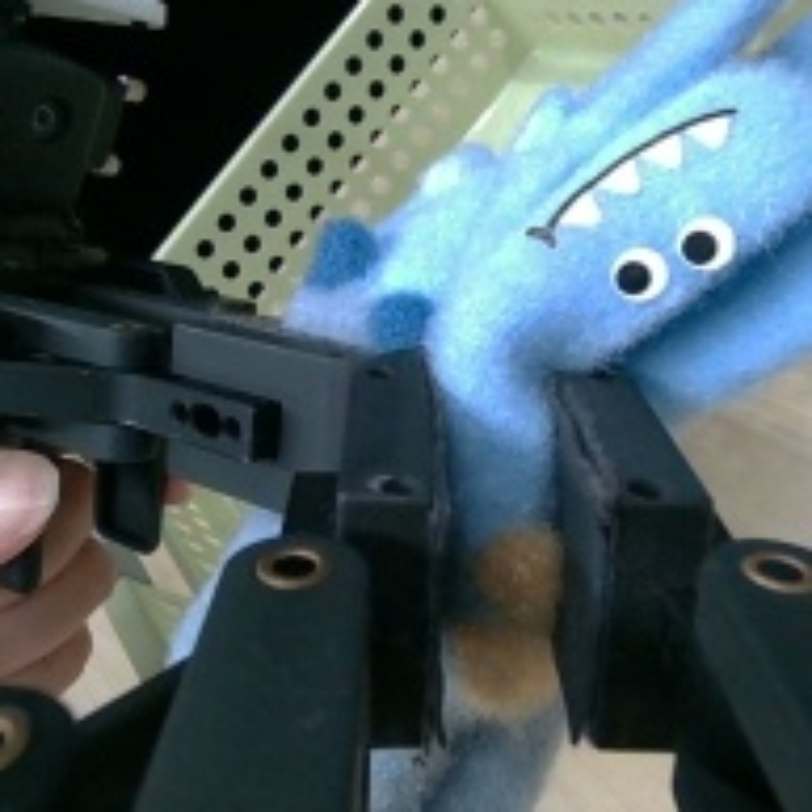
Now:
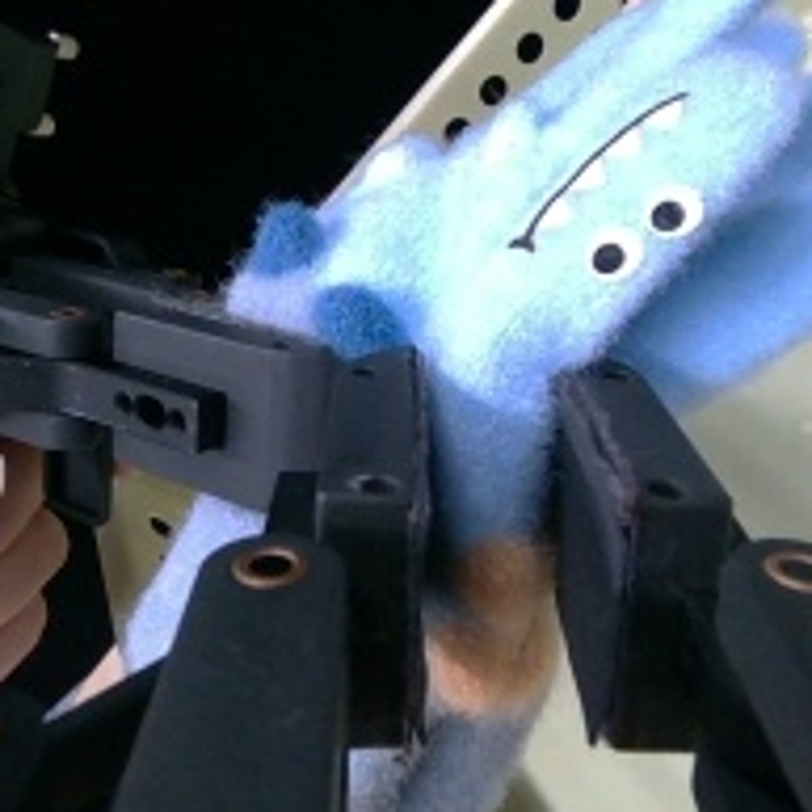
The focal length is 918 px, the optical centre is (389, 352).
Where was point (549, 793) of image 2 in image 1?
hidden
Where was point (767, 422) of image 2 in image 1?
hidden
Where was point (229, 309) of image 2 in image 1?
moved
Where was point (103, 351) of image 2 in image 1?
moved
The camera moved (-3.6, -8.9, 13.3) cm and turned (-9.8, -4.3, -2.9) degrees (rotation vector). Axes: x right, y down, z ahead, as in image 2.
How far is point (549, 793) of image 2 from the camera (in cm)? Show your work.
Match in image 1: hidden, so can't triangulate
Depth ~ 22.1 cm
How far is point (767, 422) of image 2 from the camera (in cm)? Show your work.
Match in image 1: hidden, so can't triangulate
Depth ~ 22.9 cm
